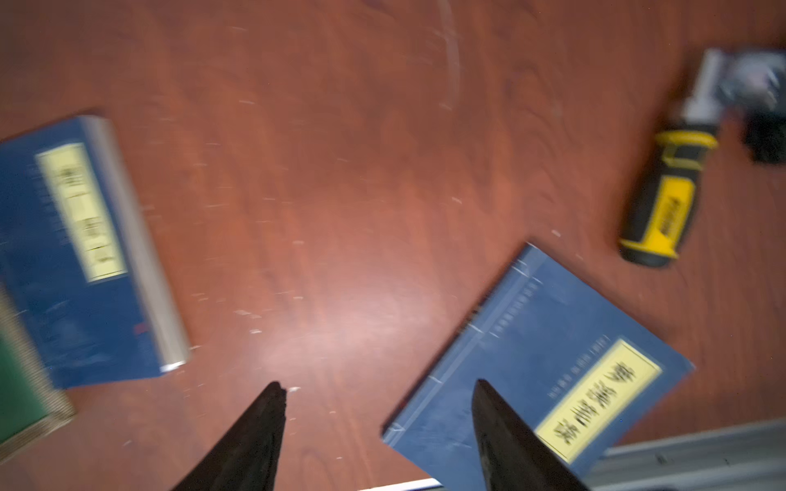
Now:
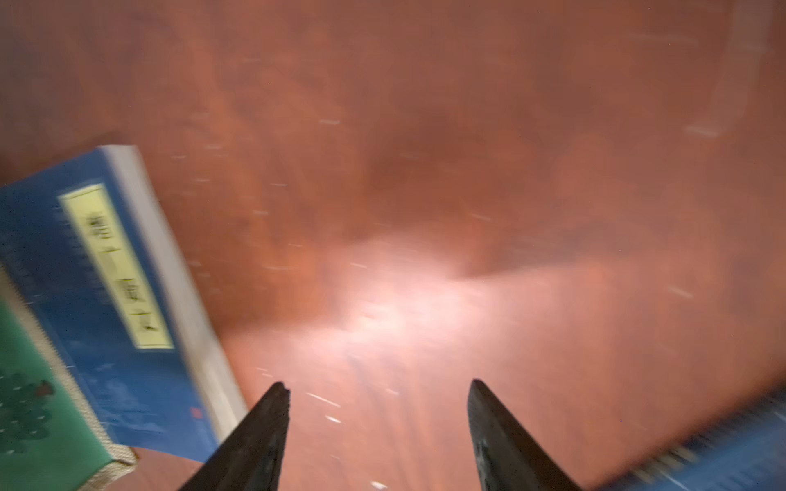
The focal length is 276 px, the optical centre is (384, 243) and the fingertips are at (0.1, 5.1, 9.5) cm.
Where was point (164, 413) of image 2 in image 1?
[110, 339]
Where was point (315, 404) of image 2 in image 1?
[242, 320]
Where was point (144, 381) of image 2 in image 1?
[93, 313]
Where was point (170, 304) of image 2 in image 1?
[126, 236]
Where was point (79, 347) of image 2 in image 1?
[34, 290]
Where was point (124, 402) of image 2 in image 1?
[71, 340]
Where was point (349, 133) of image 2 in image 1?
[260, 109]
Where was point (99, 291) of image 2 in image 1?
[59, 233]
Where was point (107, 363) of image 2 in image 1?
[59, 302]
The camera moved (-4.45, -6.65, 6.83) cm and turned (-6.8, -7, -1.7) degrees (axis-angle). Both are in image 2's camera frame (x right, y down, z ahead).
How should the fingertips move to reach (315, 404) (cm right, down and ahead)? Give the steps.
Same point in image 1: (242, 320)
Lens distortion: small
Corrected for the turn = (242, 320) rotated by (6.8, 7, 1.7) degrees = (284, 279)
Shift in y = 279 − 404 = -125 px
Pixels from centre = 279 − 243 = 36 px
Depth = (focal length × move down − pixels from centre × move ahead) ÷ shift = (276 × (-6.65) − 36 × 6.83) ÷ (-125) = (-1835.4 − 245.88) ÷ (-125) = -2081.28 ÷ (-125) = 16.7 cm
Right of the camera ≈ -4.2 cm
Down from the camera ≈ 9.1 cm
Offset = (right, down, depth) − fingertips = (-4.2, 9.1, 16.7) − (0.1, 5.1, 9.5) = (-4.3, 4.0, 7.2) cm
Between the fingers? no
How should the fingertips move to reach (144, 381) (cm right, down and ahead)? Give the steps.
Same point in image 1: (93, 313)
Lens distortion: small
Corrected for the turn = (93, 313) rotated by (6.8, 7, 1.7) degrees = (160, 266)
Shift in y = 266 − 381 = -115 px
Pixels from centre = 266 − 243 = 23 px
Depth = (focal length × move down − pixels from centre × move ahead) ÷ shift = (276 × (-6.65) − 23 × 6.83) ÷ (-115) = (-1835.4 − 157.09) ÷ (-115) = -1992.49 ÷ (-115) = 17.3 cm
Right of the camera ≈ -15.1 cm
Down from the camera ≈ 8.2 cm
Offset = (right, down, depth) − fingertips = (-15.1, 8.2, 17.3) − (0.1, 5.1, 9.5) = (-15.2, 3.1, 7.8) cm
Between the fingers? no
